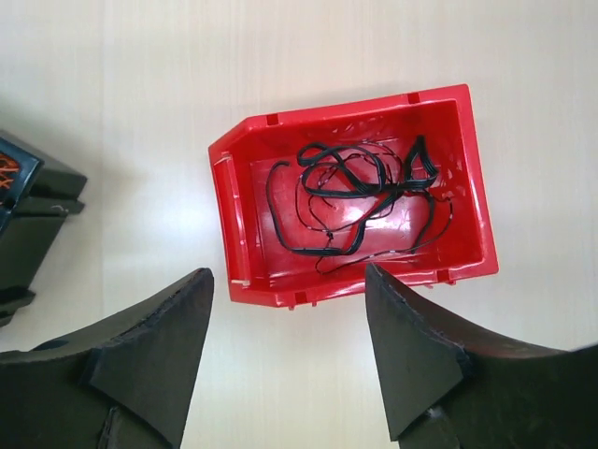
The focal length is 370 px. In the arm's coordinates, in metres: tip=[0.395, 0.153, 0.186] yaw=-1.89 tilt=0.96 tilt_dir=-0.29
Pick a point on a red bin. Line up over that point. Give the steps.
Red bin: at (271, 276)
Where the gripper would land: (303, 265)
Gap right in the image ≈ -0.027 m
Gap up in the image ≈ -0.008 m
Image right, in the arm's axes = (cos(yaw), sin(yaw)) = (cos(-1.89), sin(-1.89)) = (-0.314, -0.949)
Image up, in the arm's axes = (-sin(yaw), cos(yaw)) = (0.949, -0.314)
Move = gap right · image right + gap up · image up = -0.027 · (-0.314, -0.949) + (-0.008) · (0.949, -0.314) = (0.001, 0.028) m
New position = tip + move = (0.395, 0.153) + (0.001, 0.028) = (0.396, 0.181) m
Length of the move = √(0.001² + 0.028²) = 0.028 m
Already lined up (within 0.02 m)? 0.028 ≥ 0.02, so no
